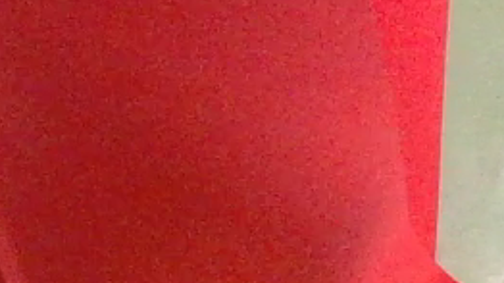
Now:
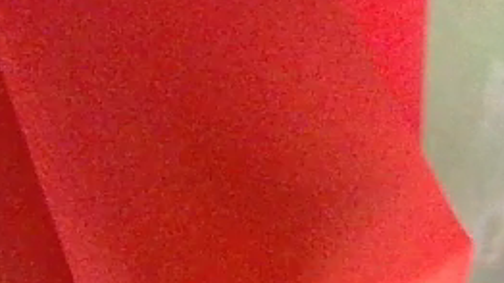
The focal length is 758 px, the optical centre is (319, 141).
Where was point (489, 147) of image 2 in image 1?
out of view
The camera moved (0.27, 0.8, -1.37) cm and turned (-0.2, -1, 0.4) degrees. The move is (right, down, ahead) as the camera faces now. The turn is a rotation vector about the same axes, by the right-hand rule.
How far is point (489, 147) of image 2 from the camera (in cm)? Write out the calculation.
In image 1: out of view, so can't triangulate
Estimated depth ≈ 13.7 cm
